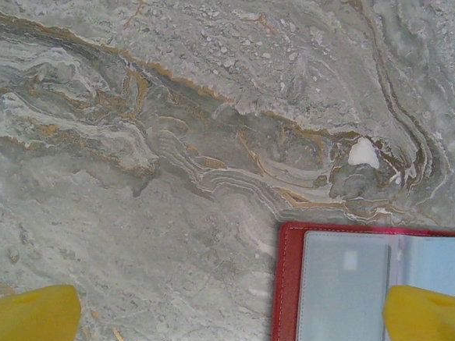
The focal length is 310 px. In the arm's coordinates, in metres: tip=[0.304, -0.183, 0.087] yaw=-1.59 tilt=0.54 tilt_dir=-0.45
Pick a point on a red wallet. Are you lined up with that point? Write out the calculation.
Red wallet: at (291, 237)
Spot straight below the gripper: (198, 259)
Gap right in the picture ≈ 0.051 m
Gap up in the picture ≈ 0.011 m
Picture right, in the arm's axes = (cos(yaw), sin(yaw)) = (cos(-1.59), sin(-1.59)) = (-0.019, -1.000)
Picture up, in the arm's axes = (-sin(yaw), cos(yaw)) = (1.000, -0.019)
Move = gap right * picture right + gap up * picture up = 0.051 * (-0.019, -1.000) + 0.011 * (1.000, -0.019) = (0.010, -0.051) m
Goal = tip + move = (0.304, -0.183) + (0.010, -0.051) = (0.314, -0.234) m
Distance to move = sqrt(0.010^2 + (-0.051)^2) = 0.052 m
Lined up (within 0.02 m)? 0.052 >= 0.02, so no
